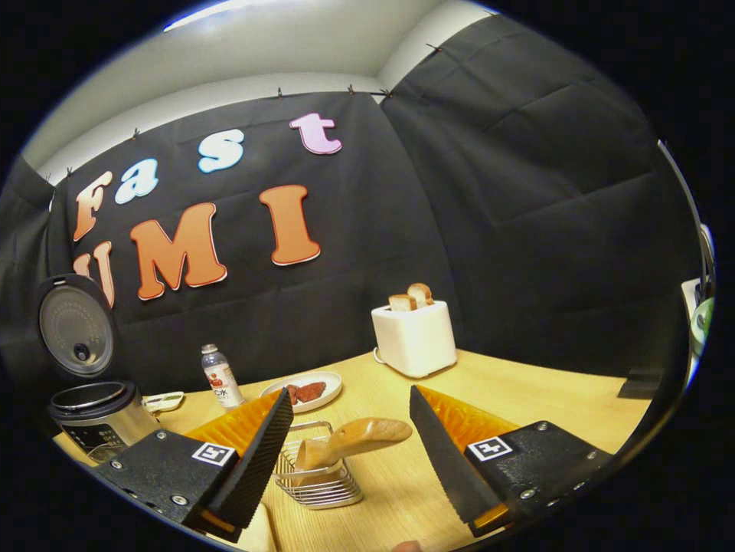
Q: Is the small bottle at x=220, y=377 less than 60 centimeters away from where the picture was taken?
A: Yes.
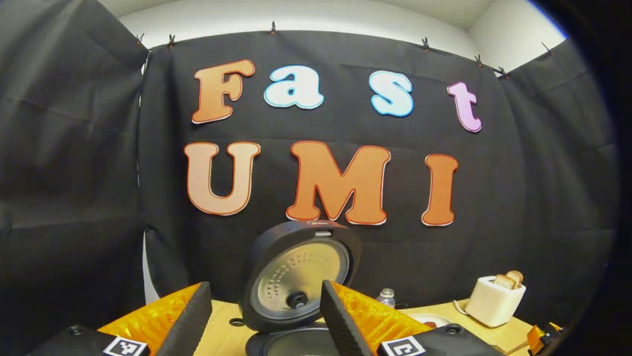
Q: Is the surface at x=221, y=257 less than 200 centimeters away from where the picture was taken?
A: Yes.
